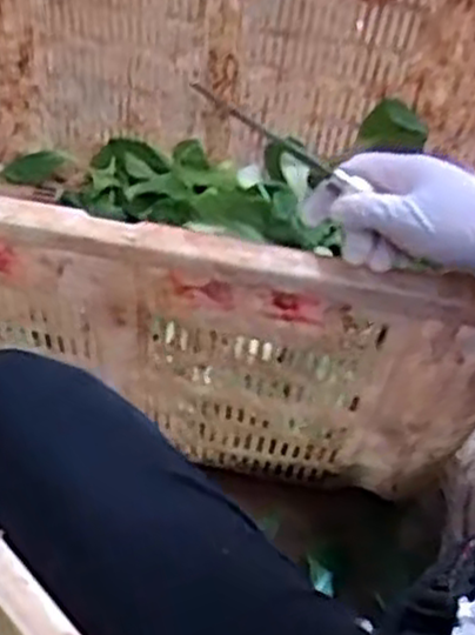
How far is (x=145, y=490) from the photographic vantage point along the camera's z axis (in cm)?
48.7

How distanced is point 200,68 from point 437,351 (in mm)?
520

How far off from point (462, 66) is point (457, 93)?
0.032m

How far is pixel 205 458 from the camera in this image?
850 millimetres

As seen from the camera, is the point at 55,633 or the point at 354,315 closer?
the point at 55,633

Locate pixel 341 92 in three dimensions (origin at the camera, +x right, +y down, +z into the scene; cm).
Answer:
(10.8, -23.9, 101.5)

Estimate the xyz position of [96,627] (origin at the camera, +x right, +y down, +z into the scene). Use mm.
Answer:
(-72, 159, 437)

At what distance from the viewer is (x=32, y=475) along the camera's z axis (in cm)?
47.0

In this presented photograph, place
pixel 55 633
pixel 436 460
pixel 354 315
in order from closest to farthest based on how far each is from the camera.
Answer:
1. pixel 55 633
2. pixel 354 315
3. pixel 436 460

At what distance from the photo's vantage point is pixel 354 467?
82.3 cm

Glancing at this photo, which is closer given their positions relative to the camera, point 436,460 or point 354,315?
point 354,315

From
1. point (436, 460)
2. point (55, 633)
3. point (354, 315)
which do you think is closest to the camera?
point (55, 633)

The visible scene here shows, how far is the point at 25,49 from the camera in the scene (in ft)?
3.373

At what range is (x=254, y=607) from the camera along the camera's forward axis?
1.533ft

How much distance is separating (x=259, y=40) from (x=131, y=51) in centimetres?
14.5

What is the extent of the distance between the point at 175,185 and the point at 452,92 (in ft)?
0.992

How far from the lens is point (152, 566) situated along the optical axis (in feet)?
1.524

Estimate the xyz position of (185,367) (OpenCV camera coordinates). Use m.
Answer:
(-0.044, 0.042, 0.729)

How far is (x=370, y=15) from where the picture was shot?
94.9 cm

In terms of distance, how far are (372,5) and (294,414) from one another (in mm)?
435

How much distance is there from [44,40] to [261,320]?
0.533m

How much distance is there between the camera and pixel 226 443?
820mm
